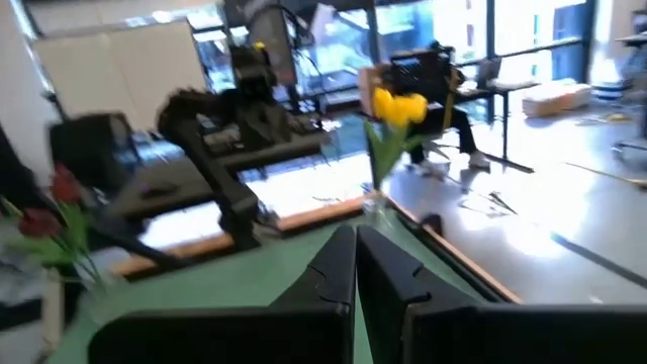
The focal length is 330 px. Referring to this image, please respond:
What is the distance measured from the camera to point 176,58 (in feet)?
9.52

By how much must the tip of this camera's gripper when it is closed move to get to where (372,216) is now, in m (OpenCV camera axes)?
(0.073, 0.050, 0.532)

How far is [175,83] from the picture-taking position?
2.95m

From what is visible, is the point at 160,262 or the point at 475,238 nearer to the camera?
the point at 160,262

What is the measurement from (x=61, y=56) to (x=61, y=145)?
1216 millimetres

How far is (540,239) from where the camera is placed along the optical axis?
6.666 feet

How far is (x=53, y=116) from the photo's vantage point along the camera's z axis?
9.169 ft

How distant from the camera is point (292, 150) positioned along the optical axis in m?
1.09

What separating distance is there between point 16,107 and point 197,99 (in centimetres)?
318.0

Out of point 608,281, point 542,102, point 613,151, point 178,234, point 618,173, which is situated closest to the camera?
point 178,234

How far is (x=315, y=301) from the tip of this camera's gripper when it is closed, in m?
0.05

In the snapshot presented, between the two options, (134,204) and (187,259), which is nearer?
(187,259)

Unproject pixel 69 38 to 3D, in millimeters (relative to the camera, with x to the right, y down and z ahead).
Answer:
(-2115, -1158, 2631)

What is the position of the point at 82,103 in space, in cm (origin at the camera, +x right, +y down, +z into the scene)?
(-210.5, -66.4, 275.9)

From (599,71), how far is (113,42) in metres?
5.57

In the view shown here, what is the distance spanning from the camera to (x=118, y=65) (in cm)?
277.4

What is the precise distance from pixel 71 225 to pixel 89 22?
324.6 cm

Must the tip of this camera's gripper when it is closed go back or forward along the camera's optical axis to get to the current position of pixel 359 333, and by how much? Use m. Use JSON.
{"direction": "forward", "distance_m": 0.394}

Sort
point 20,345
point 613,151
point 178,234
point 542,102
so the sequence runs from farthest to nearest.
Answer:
1. point 542,102
2. point 613,151
3. point 178,234
4. point 20,345

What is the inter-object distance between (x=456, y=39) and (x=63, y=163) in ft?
13.37

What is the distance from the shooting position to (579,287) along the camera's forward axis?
5.328 feet

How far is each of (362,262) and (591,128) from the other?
460.4cm

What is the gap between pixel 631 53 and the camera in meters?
3.89

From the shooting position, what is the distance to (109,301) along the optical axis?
0.59 meters

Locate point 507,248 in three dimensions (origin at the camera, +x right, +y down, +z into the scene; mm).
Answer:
(1094, 409, 2004)

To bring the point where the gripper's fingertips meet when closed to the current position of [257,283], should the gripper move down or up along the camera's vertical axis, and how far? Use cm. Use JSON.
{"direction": "down", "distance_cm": 18.5}

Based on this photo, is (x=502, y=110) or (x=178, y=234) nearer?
(x=178, y=234)
